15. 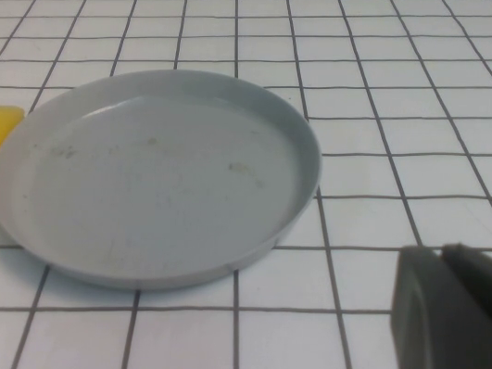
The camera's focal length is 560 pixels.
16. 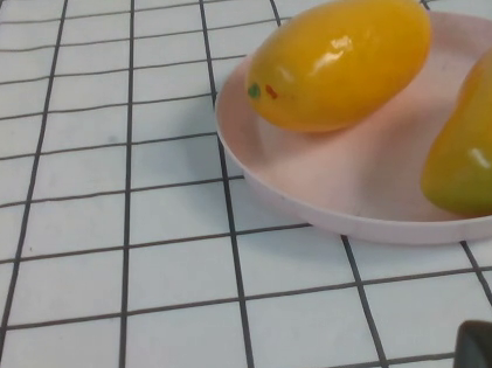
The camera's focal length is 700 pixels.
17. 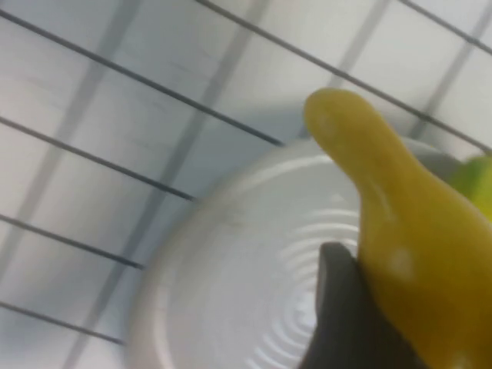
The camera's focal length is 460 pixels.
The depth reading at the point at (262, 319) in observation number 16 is 27.6 cm.
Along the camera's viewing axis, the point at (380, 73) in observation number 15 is 47.1 cm out.
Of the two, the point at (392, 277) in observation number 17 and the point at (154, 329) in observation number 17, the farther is the point at (154, 329) in observation number 17.
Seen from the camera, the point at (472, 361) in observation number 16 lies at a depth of 10.0 cm.
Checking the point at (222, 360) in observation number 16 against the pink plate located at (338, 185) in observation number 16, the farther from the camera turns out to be the pink plate located at (338, 185) in observation number 16.
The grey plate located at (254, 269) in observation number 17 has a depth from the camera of 23.1 cm.
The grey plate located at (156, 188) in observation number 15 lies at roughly 34.6 cm from the camera.
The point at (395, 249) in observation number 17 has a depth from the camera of 9.0 cm.
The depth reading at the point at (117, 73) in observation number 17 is 20.7 cm.
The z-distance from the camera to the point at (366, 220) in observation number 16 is 28.5 cm.
